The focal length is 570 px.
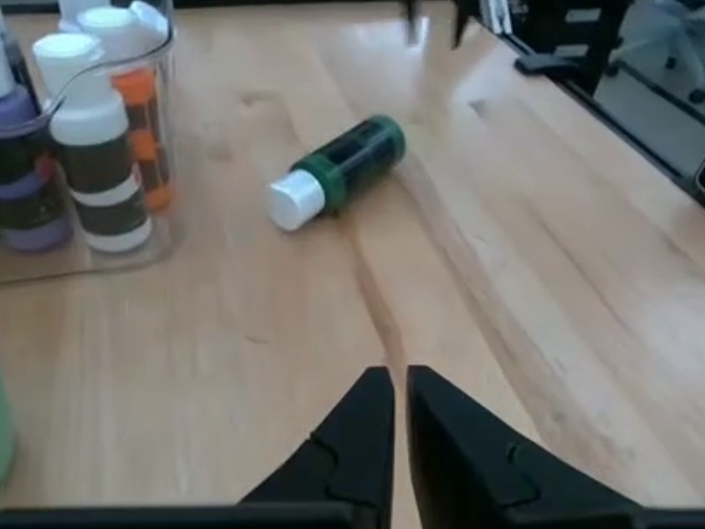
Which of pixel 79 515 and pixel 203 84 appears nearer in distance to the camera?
pixel 79 515

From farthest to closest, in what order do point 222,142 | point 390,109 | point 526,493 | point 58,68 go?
point 390,109
point 222,142
point 58,68
point 526,493

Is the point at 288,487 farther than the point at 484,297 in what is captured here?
No

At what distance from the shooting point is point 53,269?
0.278m

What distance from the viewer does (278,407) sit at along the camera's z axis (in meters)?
0.229

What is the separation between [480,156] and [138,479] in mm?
293

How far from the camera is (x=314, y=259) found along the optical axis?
299mm

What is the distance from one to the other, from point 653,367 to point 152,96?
0.264m

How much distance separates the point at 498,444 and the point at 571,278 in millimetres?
248

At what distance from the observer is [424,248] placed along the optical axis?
311 millimetres

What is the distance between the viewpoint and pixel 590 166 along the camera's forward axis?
388mm

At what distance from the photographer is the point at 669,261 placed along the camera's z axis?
317 mm

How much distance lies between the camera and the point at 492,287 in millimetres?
291

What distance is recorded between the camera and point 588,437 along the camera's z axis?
22.7 centimetres

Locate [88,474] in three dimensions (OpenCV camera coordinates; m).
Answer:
(-0.097, 0.077, 0.202)

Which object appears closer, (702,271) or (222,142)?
(702,271)

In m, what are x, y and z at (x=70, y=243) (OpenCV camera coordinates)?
(-0.140, -0.010, 0.279)

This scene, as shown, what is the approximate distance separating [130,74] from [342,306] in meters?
0.141

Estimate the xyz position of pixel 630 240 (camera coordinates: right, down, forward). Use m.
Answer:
(0.161, -0.014, 0.329)

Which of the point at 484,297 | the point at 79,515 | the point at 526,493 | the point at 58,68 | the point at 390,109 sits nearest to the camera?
the point at 79,515

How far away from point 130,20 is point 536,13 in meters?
0.559

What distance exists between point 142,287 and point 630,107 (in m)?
2.549

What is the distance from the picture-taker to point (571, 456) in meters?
0.220
